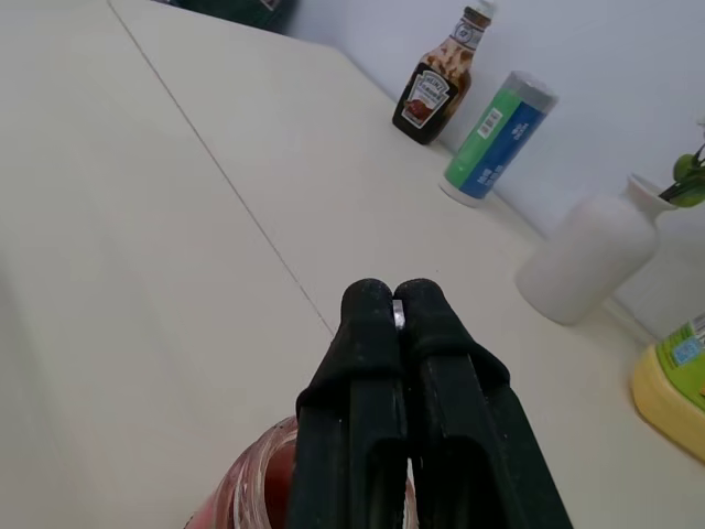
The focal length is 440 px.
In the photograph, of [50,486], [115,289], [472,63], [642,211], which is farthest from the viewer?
[472,63]

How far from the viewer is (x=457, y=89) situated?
0.54 metres

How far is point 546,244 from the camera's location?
0.41 metres

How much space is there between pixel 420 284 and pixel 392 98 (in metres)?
0.65

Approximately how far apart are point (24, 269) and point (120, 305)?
4.8 centimetres

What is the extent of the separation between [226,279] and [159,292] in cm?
4.1

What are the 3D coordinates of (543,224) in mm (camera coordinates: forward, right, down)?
(557, 252, -54)

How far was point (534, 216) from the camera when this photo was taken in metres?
0.56

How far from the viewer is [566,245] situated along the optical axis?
1.260 feet

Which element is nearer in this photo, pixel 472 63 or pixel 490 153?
pixel 490 153

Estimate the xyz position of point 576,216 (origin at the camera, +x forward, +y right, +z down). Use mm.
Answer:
(381, 202, -43)

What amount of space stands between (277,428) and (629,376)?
0.41m

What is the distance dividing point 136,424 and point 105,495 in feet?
0.10

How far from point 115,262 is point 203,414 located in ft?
0.33

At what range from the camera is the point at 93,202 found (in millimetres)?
262

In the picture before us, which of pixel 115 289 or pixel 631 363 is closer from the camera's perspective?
pixel 115 289

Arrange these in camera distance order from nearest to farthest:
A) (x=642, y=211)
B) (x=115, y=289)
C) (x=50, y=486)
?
(x=50, y=486) → (x=115, y=289) → (x=642, y=211)

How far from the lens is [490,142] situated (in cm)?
46.5

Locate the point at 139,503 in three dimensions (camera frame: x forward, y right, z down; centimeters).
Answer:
(16.7, -8.0, 9.2)

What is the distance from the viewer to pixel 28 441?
0.541 ft

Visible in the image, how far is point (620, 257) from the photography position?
36.2 cm

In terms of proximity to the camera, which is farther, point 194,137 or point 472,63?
point 472,63

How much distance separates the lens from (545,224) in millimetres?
556
